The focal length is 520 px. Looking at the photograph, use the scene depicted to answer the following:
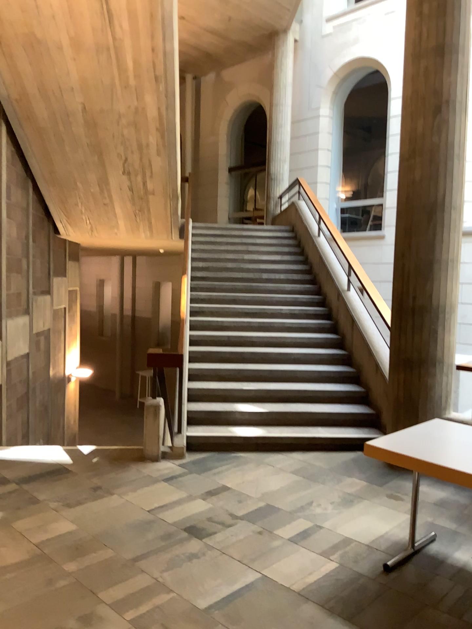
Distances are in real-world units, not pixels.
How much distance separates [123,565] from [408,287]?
308 centimetres

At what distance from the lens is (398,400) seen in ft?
15.0

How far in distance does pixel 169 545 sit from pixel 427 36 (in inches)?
169

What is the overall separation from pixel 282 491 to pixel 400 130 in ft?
10.4

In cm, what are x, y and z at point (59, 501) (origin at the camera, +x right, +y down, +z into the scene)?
(-123, 136, 365)

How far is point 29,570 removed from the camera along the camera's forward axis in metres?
2.78

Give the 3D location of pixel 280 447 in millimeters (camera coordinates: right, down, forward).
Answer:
(427, 1317, 4918)

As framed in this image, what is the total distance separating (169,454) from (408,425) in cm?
213

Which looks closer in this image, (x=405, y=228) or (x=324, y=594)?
(x=324, y=594)

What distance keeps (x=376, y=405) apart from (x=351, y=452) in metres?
0.49

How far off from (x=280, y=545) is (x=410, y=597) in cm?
78

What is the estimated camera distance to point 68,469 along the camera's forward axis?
4.26m

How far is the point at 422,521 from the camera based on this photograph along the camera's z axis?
3.47 m

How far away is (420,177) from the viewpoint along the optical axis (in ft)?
14.3

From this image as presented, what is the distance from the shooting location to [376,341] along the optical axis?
467cm

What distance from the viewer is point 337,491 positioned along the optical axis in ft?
12.9

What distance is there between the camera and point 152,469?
4.32 metres

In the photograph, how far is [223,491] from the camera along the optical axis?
3893 millimetres

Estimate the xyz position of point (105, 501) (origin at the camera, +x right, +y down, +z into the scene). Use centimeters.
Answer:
(-91, 136, 366)
